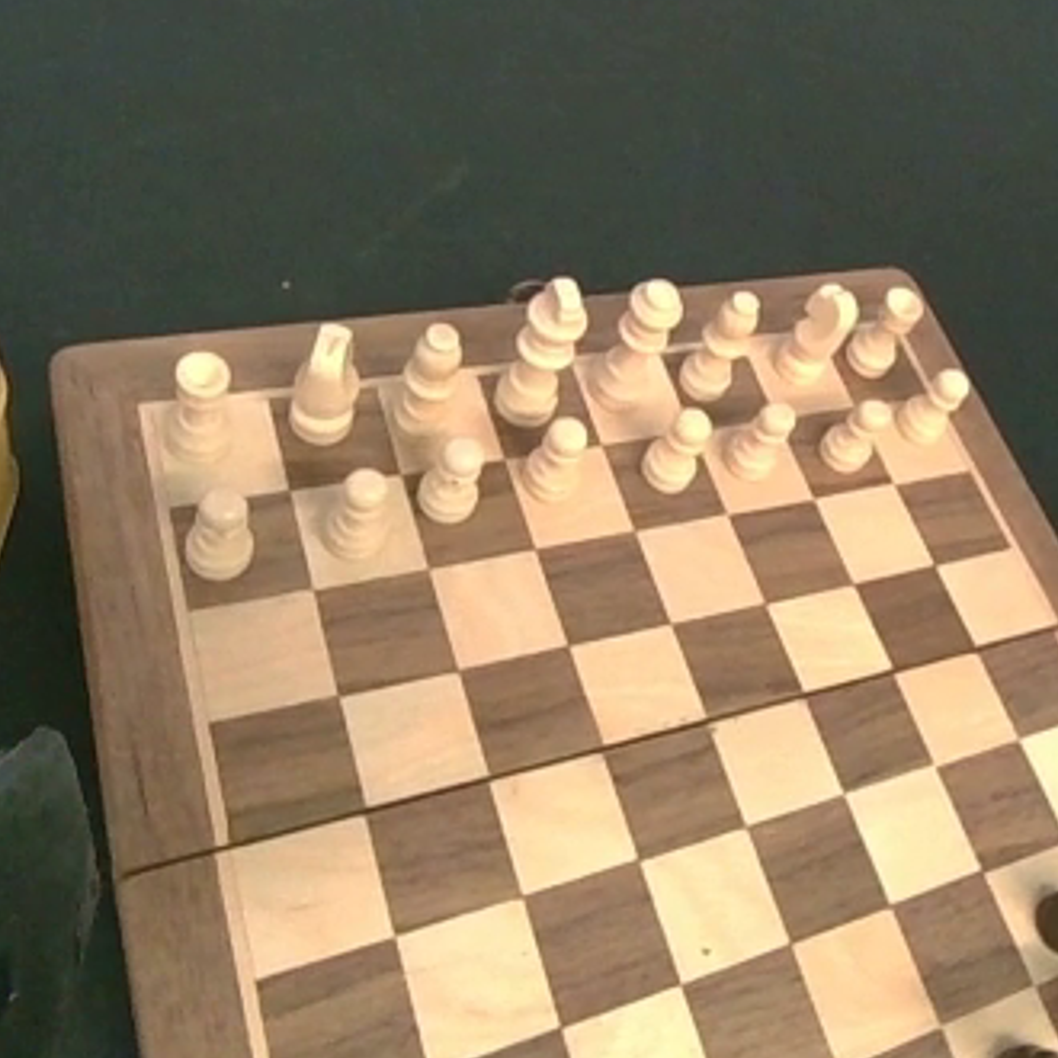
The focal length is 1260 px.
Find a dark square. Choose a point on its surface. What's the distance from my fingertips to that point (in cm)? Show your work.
Where the fingertips would meet: at (668, 828), depth ≈ 9.6 cm
Dark square: at (338, 1017), depth ≈ 26.7 cm
Ahead = object depth − fingertip depth = 26.7 − 9.6 = 17.1 cm
Right of the fingertips ≈ -7.0 cm
Down from the fingertips ≈ 10.1 cm
Distance = √(ahead² + right² + down²) = √(17.1² + (-7.0)² + 10.1²) = 21.1 cm
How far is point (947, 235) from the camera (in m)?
0.518
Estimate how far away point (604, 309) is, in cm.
40.7
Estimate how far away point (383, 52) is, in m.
0.477
